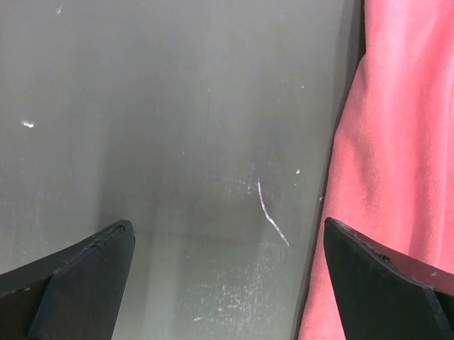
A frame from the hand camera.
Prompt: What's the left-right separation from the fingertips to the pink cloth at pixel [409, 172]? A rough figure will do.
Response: right: 11 cm

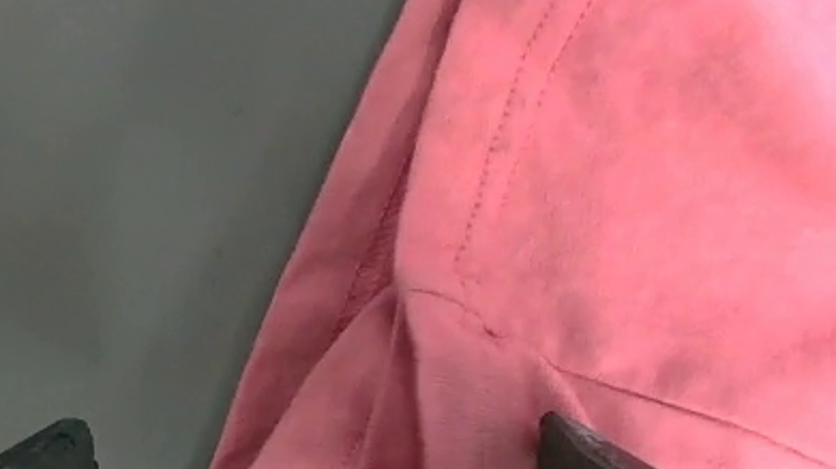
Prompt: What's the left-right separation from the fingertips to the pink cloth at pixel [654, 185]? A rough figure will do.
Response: right: 7 cm

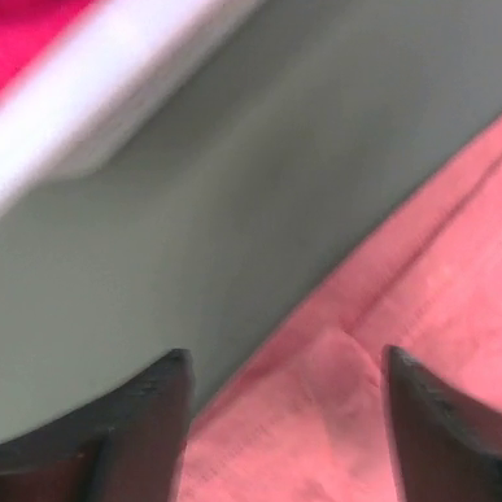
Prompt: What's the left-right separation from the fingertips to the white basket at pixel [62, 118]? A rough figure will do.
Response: left: 4 cm

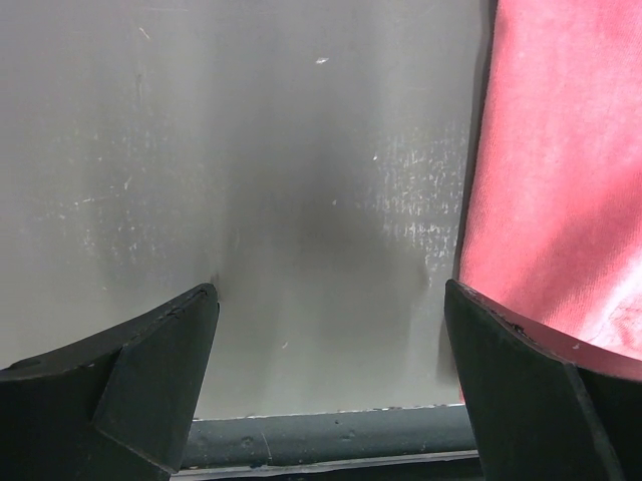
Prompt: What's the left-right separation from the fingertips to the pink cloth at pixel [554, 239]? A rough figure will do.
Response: right: 9 cm

